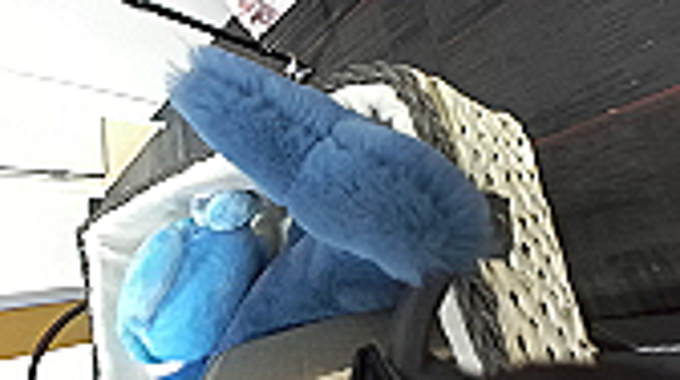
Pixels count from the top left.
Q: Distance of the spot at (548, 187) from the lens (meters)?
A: About 0.691 m.
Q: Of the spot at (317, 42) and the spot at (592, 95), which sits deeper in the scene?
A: The spot at (317, 42).
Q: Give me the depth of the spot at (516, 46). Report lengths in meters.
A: About 0.741 m.
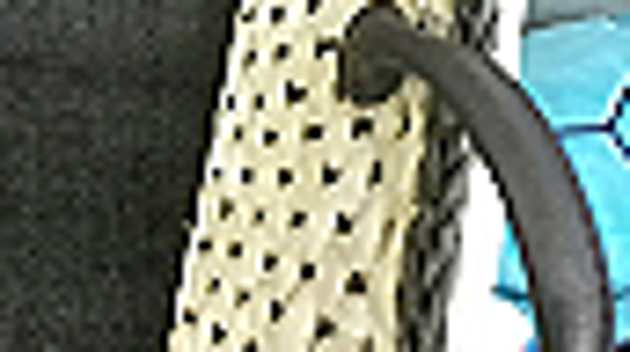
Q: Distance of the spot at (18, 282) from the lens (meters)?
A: About 0.308 m.
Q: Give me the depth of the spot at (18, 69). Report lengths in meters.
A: About 0.317 m.
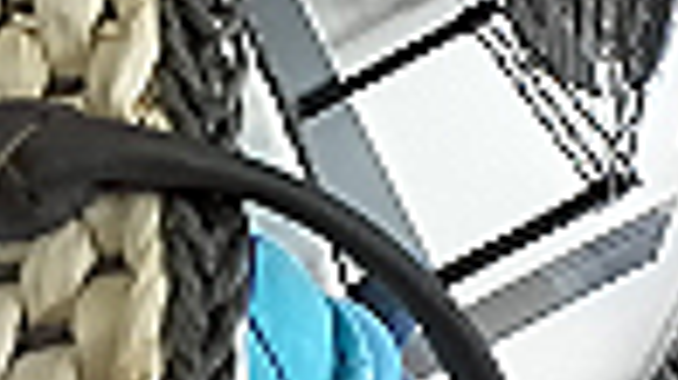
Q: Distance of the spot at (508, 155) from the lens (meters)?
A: About 1.245 m.
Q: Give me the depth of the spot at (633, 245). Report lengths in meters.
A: About 1.963 m.
